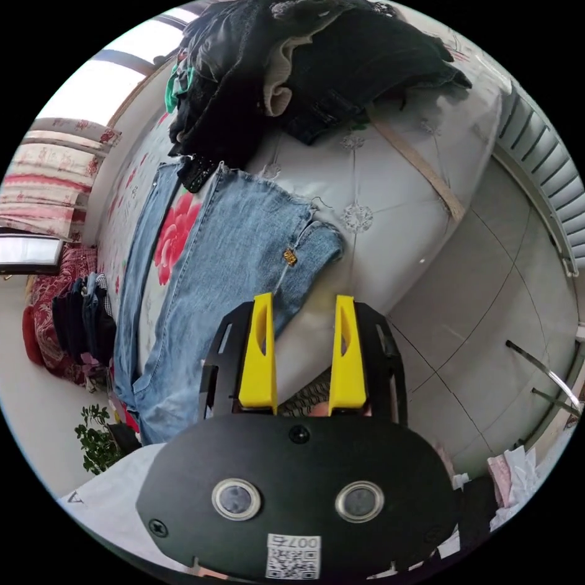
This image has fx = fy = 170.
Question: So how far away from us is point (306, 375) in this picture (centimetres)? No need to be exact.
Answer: about 20 cm

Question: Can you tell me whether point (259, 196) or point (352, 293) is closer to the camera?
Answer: point (352, 293)

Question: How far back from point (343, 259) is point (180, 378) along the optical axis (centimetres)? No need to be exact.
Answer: about 11 cm

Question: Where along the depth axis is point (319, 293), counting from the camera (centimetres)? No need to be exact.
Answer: about 19 cm

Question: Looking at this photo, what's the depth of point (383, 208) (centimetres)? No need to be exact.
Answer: about 16 cm

